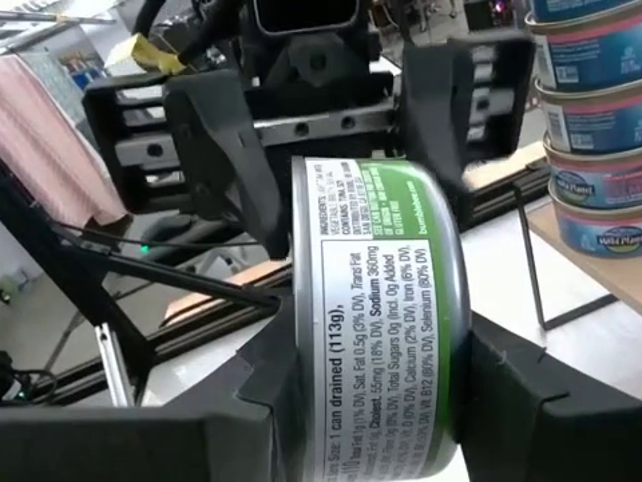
distance from camera to the spot at pixel (x=72, y=344) (millimeters): 2891
deeper of the green-labelled can at (x=368, y=308) and the spot at pixel (x=563, y=446): green-labelled can at (x=368, y=308)
the green-labelled can at (x=368, y=308) to the spot at pixel (x=587, y=34) straight line (millimeters): 229
